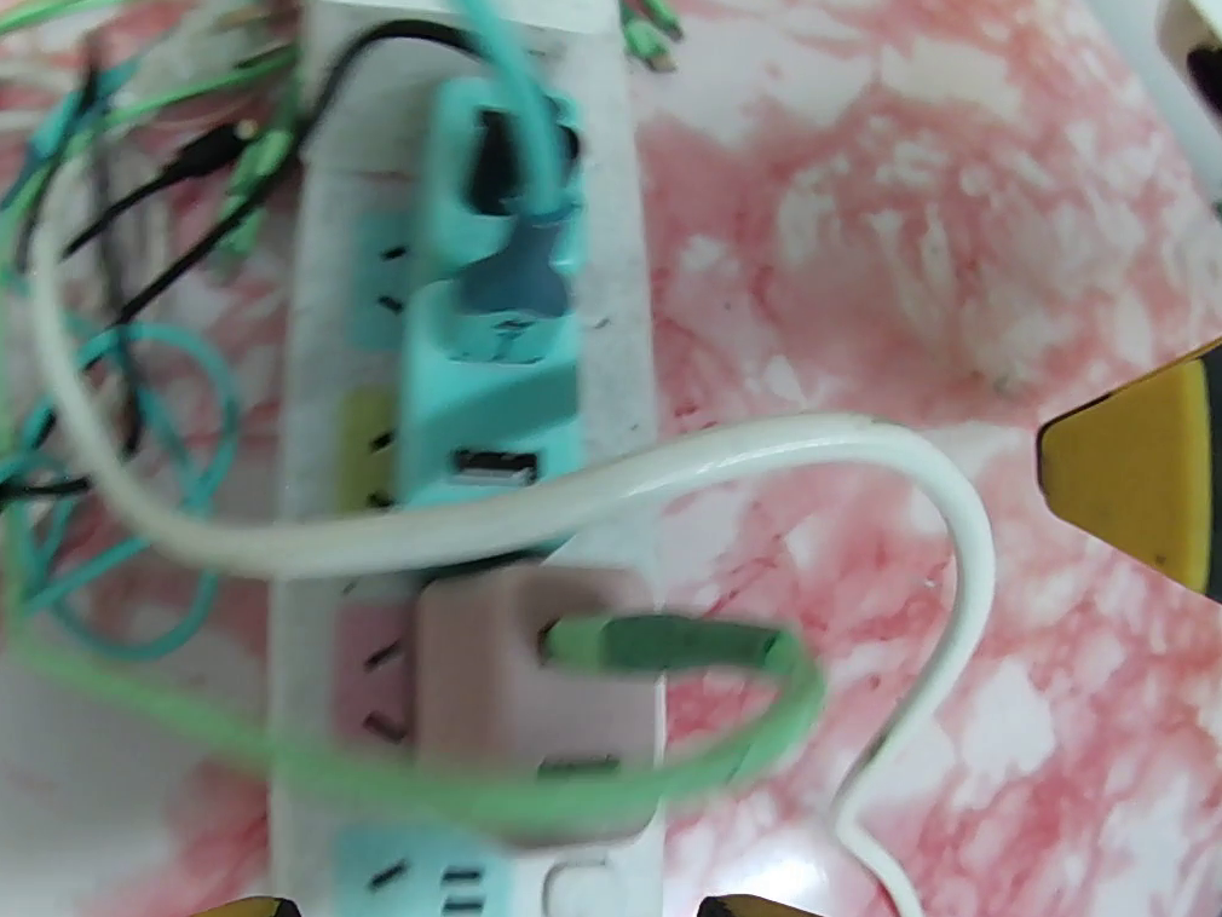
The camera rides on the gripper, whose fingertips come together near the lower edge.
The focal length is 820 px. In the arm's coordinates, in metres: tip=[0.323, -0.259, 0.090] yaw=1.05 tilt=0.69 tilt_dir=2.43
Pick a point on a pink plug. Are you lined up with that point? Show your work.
Pink plug: pixel (471, 697)
Going straight down, the gripper lands at: (403, 838)
Offset right in the picture: about 0.007 m
Offset up in the picture: about 0.027 m
Picture right, in the arm's axes = (cos(yaw), sin(yaw)) = (cos(1.05), sin(1.05)) = (0.498, 0.867)
Picture up, in the arm's axes = (-sin(yaw), cos(yaw)) = (-0.867, 0.498)
Move = offset right * picture right + offset up * picture up = 0.007 * (0.498, 0.867) + 0.027 * (-0.867, 0.498) = (-0.020, 0.020) m
Goal = tip + move = (0.323, -0.259) + (-0.020, 0.020) = (0.303, -0.239) m
Distance to move = sqrt((-0.020)^2 + 0.020^2) = 0.028 m
Lined up (within 0.02 m)? 0.028 >= 0.02, so no
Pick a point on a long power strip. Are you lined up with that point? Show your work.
Long power strip: pixel (616, 272)
Going straight down, the gripper lands at: (403, 838)
Offset right in the picture: about 0.045 m
Offset up in the picture: about 0.118 m
Picture right, in the arm's axes = (cos(yaw), sin(yaw)) = (cos(1.05), sin(1.05)) = (0.498, 0.867)
Picture up, in the arm's axes = (-sin(yaw), cos(yaw)) = (-0.867, 0.498)
Move = offset right * picture right + offset up * picture up = 0.045 * (0.498, 0.867) + 0.118 * (-0.867, 0.498) = (-0.080, 0.098) m
Goal = tip + move = (0.323, -0.259) + (-0.080, 0.098) = (0.243, -0.161) m
Distance to move = sqrt((-0.080)^2 + 0.098^2) = 0.127 m
Lined up (within 0.02 m)? 0.127 >= 0.02, so no
